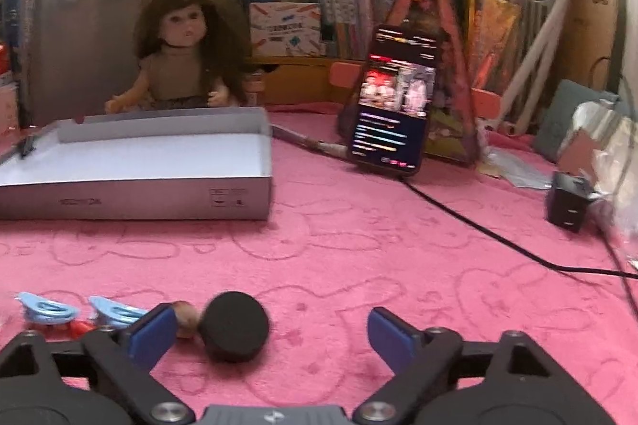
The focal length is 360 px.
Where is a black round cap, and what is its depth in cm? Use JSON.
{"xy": [235, 325], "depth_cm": 16.0}
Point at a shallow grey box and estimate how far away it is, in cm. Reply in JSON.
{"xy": [192, 163], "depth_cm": 36.5}
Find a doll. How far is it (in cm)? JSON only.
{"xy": [192, 53], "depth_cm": 47.3}
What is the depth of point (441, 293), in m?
0.203
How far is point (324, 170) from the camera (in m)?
0.361
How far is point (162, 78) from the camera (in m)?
0.489
